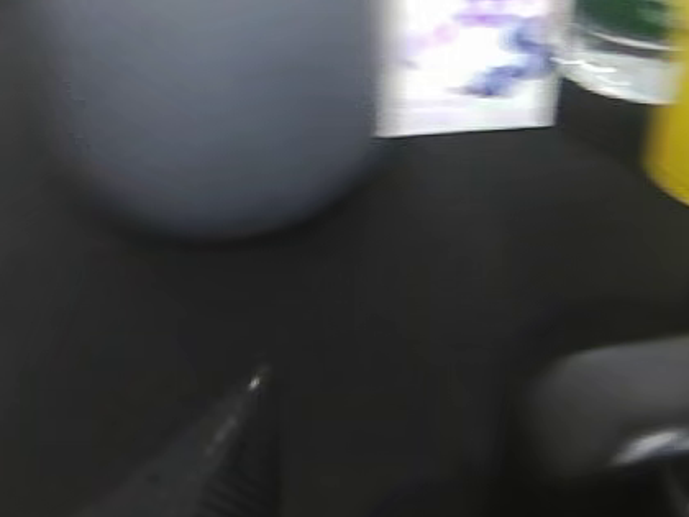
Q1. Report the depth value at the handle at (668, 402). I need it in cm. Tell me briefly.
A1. The z-distance from the camera to the handle at (668, 402) is 9.1 cm.

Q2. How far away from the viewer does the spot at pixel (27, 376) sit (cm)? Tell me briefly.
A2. The spot at pixel (27, 376) appears at a camera distance of 17.8 cm.

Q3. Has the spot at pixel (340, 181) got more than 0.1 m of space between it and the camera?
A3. yes

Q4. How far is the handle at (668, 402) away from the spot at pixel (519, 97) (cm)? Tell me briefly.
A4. The handle at (668, 402) and the spot at pixel (519, 97) sit about 16.7 cm from each other.

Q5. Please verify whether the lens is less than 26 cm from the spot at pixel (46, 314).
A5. yes

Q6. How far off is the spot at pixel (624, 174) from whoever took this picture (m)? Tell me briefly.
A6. The camera is separated from the spot at pixel (624, 174) by 0.236 m.

